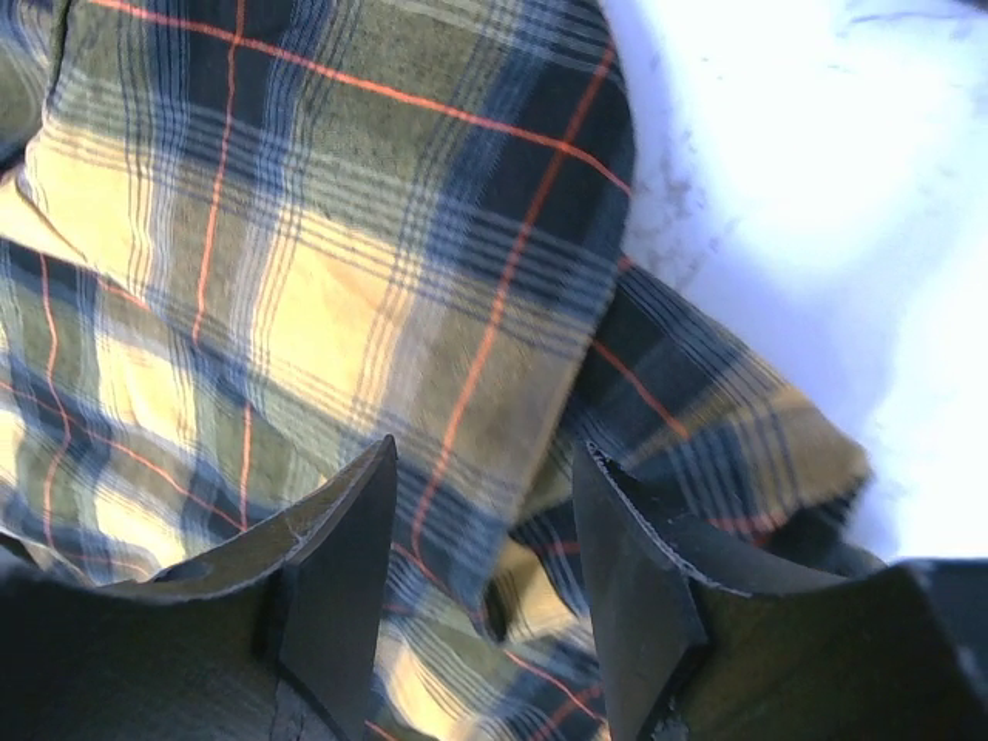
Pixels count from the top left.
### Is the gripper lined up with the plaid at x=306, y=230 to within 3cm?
no

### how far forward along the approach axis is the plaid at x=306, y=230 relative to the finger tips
6.5cm

